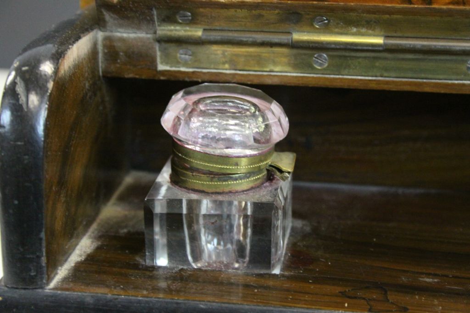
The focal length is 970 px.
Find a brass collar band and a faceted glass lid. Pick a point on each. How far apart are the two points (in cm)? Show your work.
Brass collar band: at (226, 170), depth ~ 31.1 cm
Faceted glass lid: at (225, 119), depth ~ 31.0 cm
Difference across the image ~ 1.6 cm
Depth difference = 31.1 - 31.0 = 0.1 cm
Total distance = sqrt(difference across the image**2 + depth difference**2) = sqrt(1.6**2 + 0.1**2) = 1.6 cm
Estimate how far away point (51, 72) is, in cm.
29.6
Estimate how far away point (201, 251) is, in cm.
32.0
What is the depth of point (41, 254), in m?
0.30
